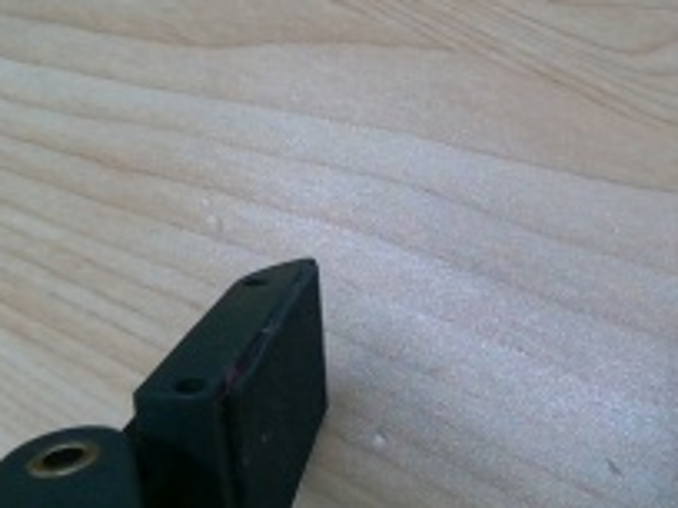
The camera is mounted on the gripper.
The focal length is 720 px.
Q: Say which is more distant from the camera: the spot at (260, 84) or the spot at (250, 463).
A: The spot at (260, 84)
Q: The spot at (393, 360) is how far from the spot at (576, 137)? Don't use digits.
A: Five centimetres
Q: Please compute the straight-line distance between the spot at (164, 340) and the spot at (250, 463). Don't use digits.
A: Five centimetres
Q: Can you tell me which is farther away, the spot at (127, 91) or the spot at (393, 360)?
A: The spot at (127, 91)
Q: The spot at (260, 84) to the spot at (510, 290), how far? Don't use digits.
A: Six centimetres
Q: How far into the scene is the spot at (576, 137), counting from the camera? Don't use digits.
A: Twelve centimetres
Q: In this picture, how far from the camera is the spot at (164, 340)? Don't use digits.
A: Twelve centimetres
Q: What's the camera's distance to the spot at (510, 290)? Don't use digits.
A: Eleven centimetres
